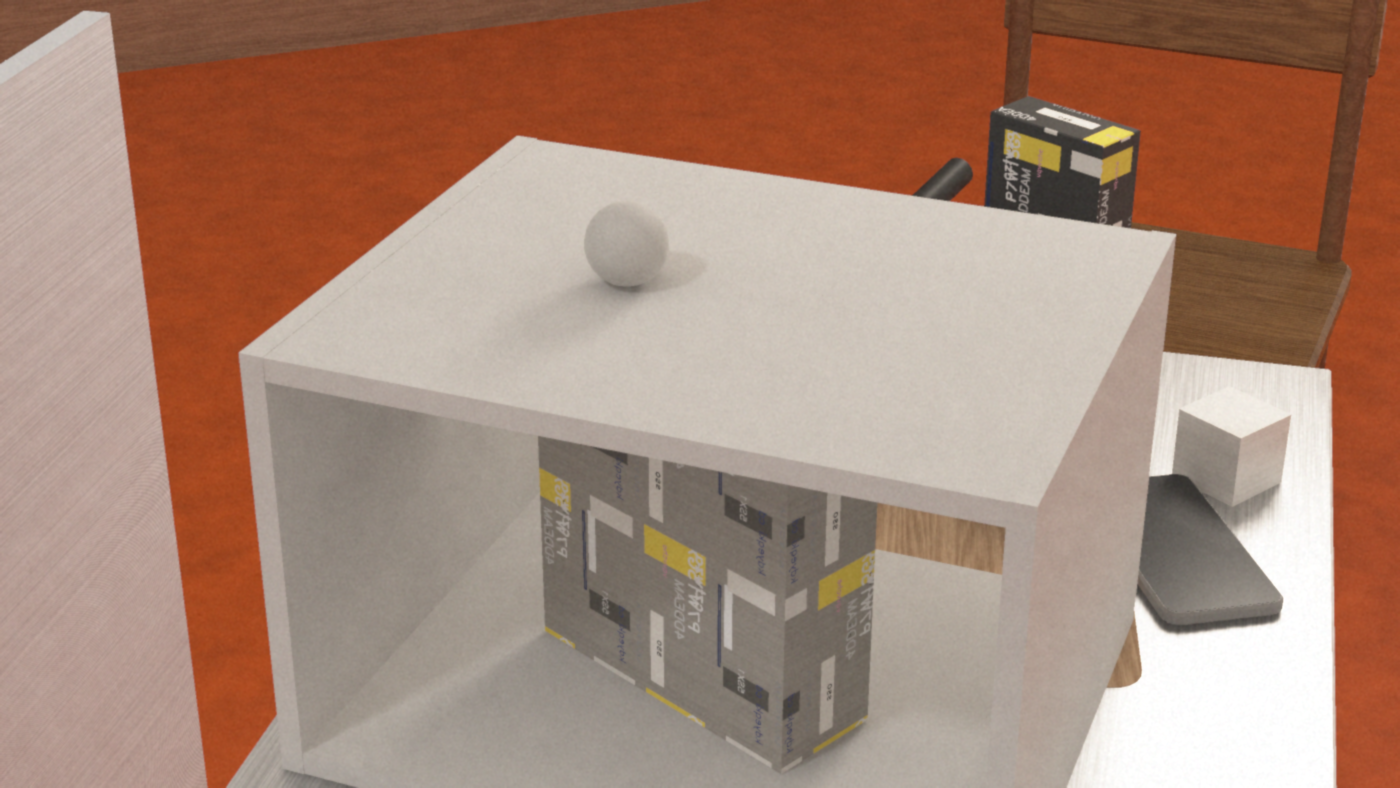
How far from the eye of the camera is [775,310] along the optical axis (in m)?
1.020

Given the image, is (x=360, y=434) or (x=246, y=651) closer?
(x=360, y=434)

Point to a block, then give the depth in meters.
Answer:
[1231,445], 1.296 meters

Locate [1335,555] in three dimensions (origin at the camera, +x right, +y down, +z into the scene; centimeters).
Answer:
(81.4, 20.7, 285.0)

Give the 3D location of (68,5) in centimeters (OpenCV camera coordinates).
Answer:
(-123.6, -76.1, 435.6)

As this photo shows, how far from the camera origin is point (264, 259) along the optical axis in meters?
3.655

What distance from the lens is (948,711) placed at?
110.8cm

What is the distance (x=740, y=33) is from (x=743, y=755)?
12.201ft

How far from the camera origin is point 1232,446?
1.295 metres

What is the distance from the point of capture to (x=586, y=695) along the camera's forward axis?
1120 millimetres

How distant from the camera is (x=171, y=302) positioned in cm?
350.9

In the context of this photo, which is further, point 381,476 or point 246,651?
point 246,651

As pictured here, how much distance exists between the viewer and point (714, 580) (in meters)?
1.049

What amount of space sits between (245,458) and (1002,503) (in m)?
2.322

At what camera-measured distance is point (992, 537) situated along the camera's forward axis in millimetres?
1277

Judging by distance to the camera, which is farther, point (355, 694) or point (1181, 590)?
point (1181, 590)

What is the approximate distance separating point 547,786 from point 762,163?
3043 mm

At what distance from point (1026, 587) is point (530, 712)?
1.053 ft
